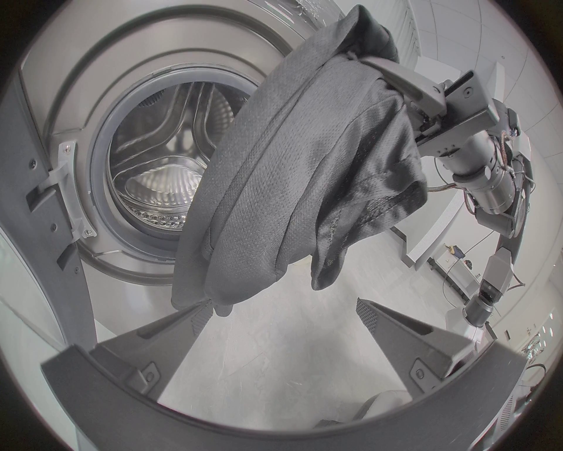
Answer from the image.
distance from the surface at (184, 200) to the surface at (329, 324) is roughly 0.775 metres
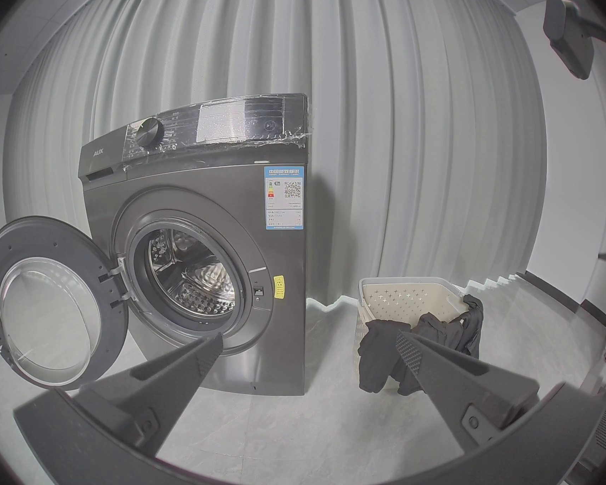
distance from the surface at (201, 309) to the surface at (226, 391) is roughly 0.321 metres
